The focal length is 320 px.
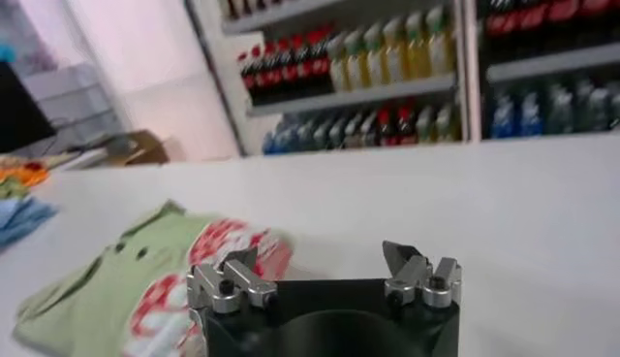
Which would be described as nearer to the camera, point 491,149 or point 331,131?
point 491,149

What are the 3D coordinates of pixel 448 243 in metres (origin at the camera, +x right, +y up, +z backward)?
(0.126, -0.057, -0.300)

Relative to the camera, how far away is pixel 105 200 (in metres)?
0.69

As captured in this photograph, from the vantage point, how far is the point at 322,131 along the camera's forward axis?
1.40 m

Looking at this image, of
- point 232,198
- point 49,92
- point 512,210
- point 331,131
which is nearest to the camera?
point 512,210

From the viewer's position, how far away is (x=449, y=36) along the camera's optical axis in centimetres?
100.4

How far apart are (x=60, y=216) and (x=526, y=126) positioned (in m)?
1.30

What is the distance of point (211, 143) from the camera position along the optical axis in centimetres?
253.8

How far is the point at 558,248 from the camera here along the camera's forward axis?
0.26 meters

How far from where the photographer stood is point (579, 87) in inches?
39.46

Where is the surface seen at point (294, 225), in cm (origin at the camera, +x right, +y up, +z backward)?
(-2.3, -5.3, -39.7)

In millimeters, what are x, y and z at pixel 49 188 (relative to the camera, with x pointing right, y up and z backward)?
(-762, -18, -919)

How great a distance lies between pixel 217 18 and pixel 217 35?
97 mm

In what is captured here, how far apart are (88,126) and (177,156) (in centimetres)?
91.9

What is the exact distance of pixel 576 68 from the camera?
3.537 feet

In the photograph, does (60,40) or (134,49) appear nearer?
(134,49)

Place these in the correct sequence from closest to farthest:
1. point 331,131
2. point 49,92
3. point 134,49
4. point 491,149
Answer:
point 491,149, point 331,131, point 134,49, point 49,92

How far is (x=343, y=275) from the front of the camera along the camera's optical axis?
0.30 m

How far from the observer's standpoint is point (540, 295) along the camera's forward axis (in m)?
0.23

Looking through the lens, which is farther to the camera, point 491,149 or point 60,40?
point 60,40

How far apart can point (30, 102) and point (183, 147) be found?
3.869 feet

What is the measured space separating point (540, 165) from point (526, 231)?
4.82 inches

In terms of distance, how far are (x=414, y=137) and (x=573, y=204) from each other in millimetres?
950
